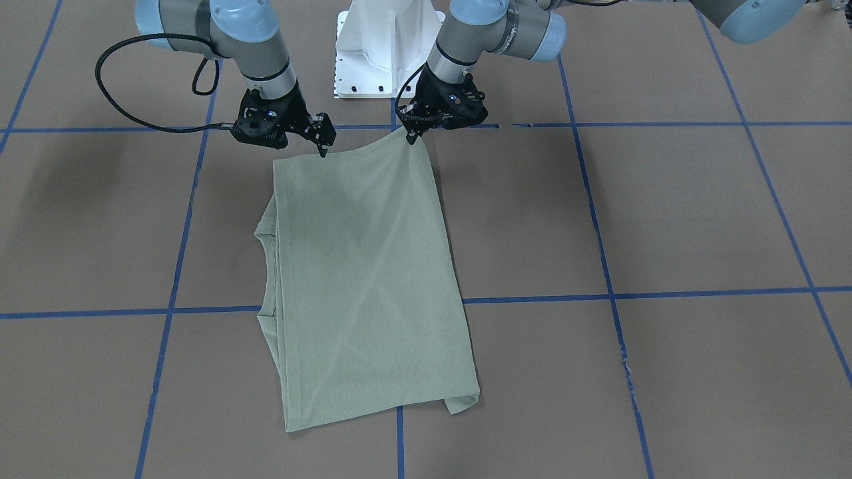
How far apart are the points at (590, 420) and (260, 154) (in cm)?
80.8
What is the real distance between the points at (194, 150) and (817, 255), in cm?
128.7
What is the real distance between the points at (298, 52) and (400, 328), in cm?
70.1
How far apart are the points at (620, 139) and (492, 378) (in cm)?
60.3
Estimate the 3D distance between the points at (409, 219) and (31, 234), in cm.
70.1
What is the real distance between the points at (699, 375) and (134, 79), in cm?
129.4
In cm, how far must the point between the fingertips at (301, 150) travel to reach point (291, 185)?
8.1
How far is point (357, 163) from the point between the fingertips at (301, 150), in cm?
11.5
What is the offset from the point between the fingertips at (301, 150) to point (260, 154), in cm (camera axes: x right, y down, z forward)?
-10.9, -0.8, 8.7
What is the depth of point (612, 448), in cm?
74.3
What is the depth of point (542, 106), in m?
1.046
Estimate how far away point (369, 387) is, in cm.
75.6
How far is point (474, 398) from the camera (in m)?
0.759
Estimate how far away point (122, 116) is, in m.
0.983
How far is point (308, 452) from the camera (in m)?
0.726
